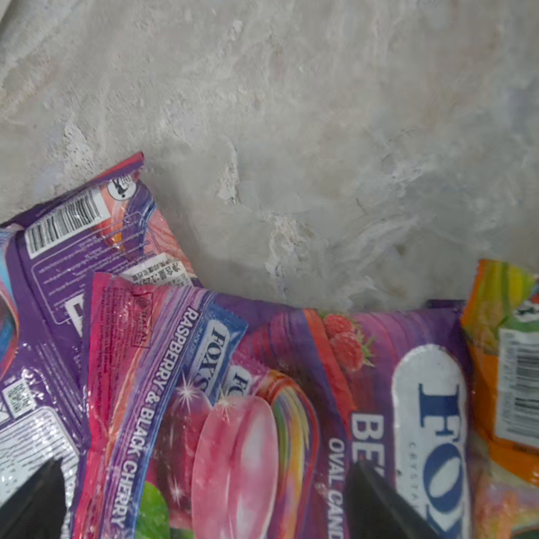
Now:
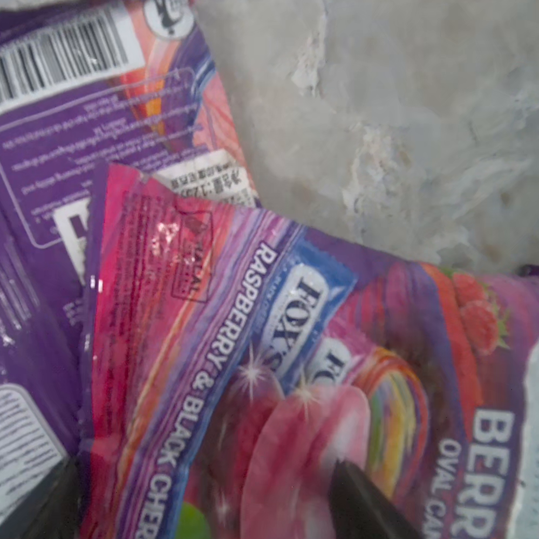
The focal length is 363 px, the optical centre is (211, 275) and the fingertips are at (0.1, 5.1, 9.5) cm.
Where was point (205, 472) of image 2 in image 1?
[162, 464]
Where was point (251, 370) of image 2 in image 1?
[186, 391]
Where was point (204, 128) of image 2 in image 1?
[150, 242]
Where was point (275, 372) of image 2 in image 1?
[204, 391]
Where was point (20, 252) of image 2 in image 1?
[49, 327]
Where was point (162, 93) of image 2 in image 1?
[121, 228]
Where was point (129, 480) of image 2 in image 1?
[109, 465]
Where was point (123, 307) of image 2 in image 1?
[105, 354]
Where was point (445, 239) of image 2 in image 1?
[354, 287]
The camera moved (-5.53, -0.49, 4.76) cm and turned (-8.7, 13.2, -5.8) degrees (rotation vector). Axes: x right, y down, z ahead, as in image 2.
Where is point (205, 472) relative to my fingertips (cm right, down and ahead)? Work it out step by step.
In image 1: (162, 464)
Lens distortion: small
With the camera's turn undone = (162, 464) rotated by (8.7, -13.2, 5.8) degrees = (62, 398)
Parallax in x = 62 - 205 = -143 px
Pixels from centre = 62 - 211 = -149 px
Depth = (focal length * move right - pixels from centre * move ahead) / parallax = (363 * (-5.53) - (-149) * 4.76) / (-143) = (-2007.39 - (-709.24)) / (-143) = -1298.15 / (-143) = 9.1 cm
Right of the camera ≈ -0.1 cm
Down from the camera ≈ 4.6 cm
Offset = (right, down, depth) - fingertips = (-0.1, 4.6, 9.1) - (0.1, 5.1, 9.5) = (-0.2, -0.5, -0.4) cm
Would closing now pinch that exact spot? yes
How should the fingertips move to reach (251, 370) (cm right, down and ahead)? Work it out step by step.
In image 1: (186, 391)
Lens distortion: small
With the camera's turn undone = (186, 391) rotated by (8.7, -13.2, 5.8) degrees = (92, 329)
Parallax in x = 92 - 251 = -159 px
Pixels from centre = 92 - 211 = -119 px
Depth = (focal length * move right - pixels from centre * move ahead) / parallax = (363 * (-5.53) - (-119) * 4.76) / (-159) = (-2007.39 - (-566.44)) / (-159) = -1440.95 / (-159) = 9.1 cm
Right of the camera ≈ 1.0 cm
Down from the camera ≈ 2.2 cm
Offset = (right, down, depth) - fingertips = (1.0, 2.2, 9.1) - (0.1, 5.1, 9.5) = (0.9, -2.9, -0.4) cm
Would closing now pinch that exact spot? no
